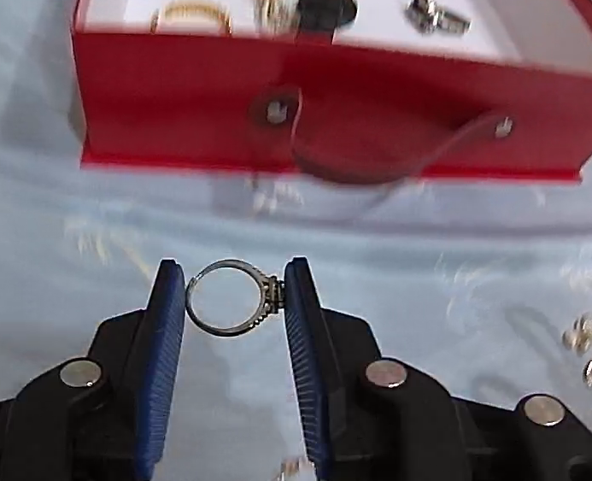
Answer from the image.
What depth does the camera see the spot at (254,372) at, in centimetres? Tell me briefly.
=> Looking through the camera, the spot at (254,372) is about 21.8 cm away.
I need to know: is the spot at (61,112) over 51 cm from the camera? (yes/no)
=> no
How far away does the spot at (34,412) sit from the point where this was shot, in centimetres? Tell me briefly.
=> The camera is separated from the spot at (34,412) by 6.5 cm.
